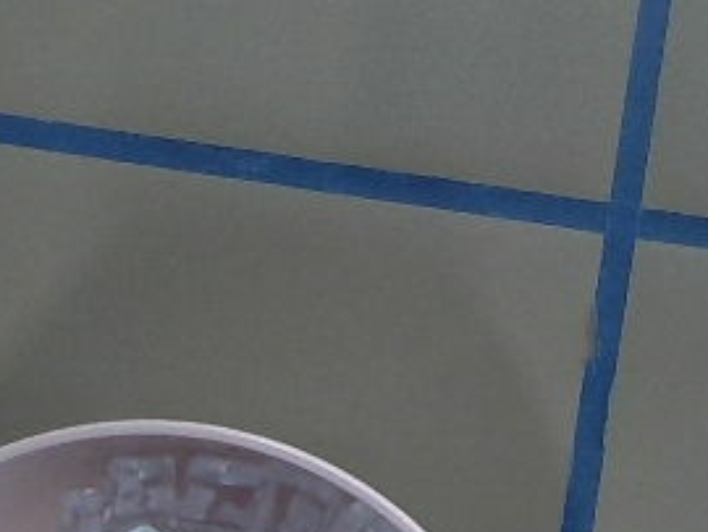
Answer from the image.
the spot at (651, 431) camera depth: 37.9 cm.
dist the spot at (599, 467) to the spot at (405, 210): 10.2 cm.
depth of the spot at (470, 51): 39.0 cm.
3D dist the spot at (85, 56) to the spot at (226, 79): 4.8 cm.
